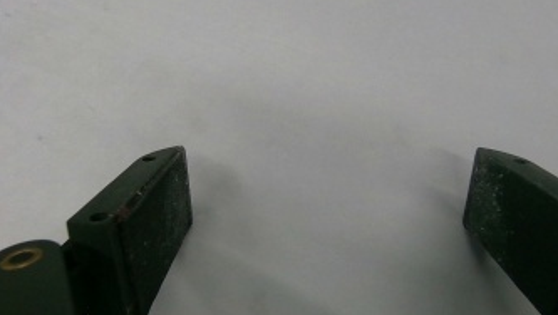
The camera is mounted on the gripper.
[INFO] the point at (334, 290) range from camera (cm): 13
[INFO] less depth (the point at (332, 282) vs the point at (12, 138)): point at (332, 282)
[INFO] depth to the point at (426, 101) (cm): 16
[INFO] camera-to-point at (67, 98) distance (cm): 17
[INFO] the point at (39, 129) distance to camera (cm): 16
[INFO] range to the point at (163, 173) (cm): 9
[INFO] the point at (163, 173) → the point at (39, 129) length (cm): 10
